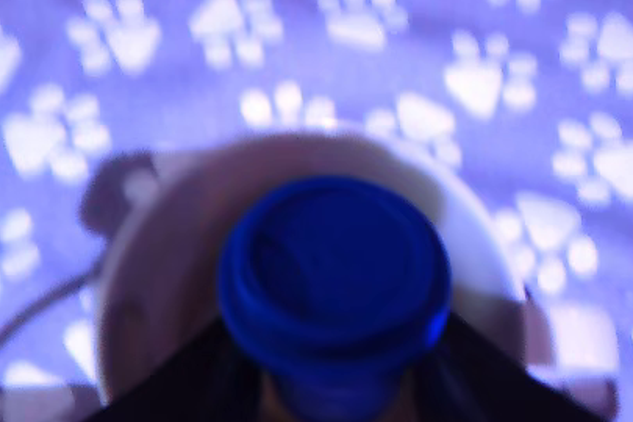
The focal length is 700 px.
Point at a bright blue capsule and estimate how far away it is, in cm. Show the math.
Location: (335, 283)
Endpoints: (252, 207), (410, 365)
Span in pixels = √((410 - 252)² + (365 - 207)²) = 223 px
Actual span ≈ 3.0 cm
Distance from the camera = focal length × actual span / span in pixels = 700 × 3.0 / 223 = 9.4 cm
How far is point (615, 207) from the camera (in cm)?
22.9
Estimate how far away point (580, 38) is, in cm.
25.4
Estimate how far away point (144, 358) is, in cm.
14.0
